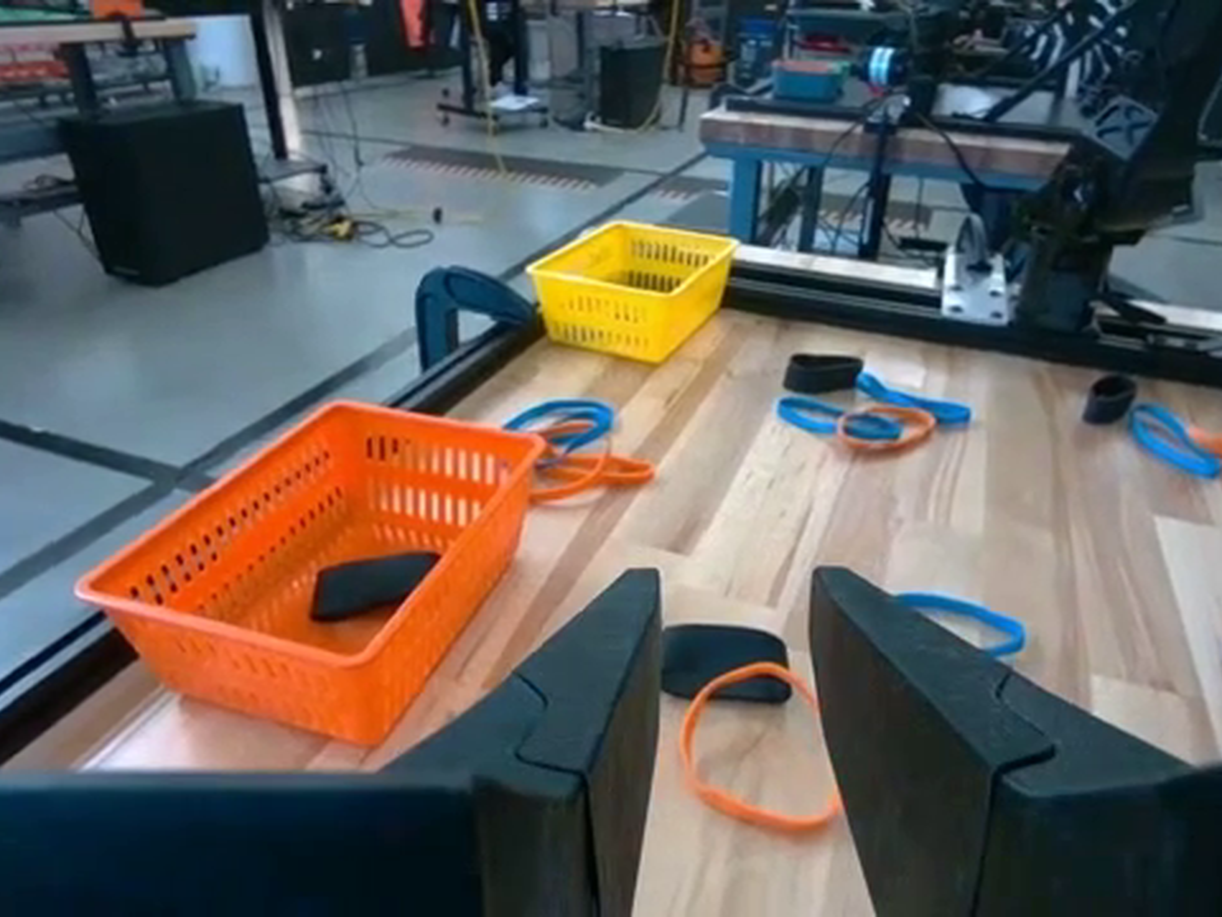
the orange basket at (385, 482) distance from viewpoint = 16 in.
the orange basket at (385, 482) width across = 6 in.
